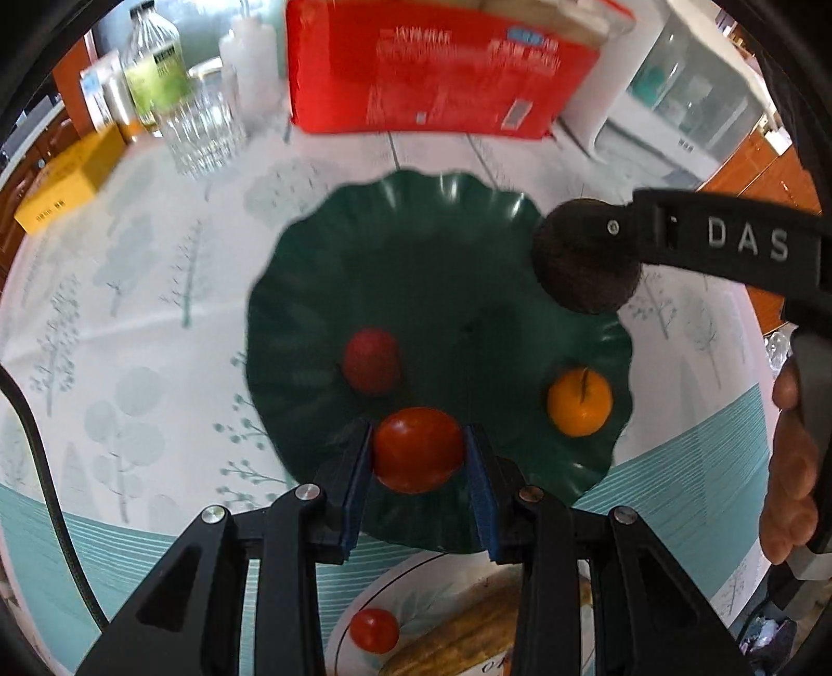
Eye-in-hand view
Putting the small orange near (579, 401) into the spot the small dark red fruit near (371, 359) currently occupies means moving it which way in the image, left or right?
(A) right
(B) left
(B)
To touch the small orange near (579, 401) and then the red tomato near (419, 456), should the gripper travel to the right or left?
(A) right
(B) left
(B)
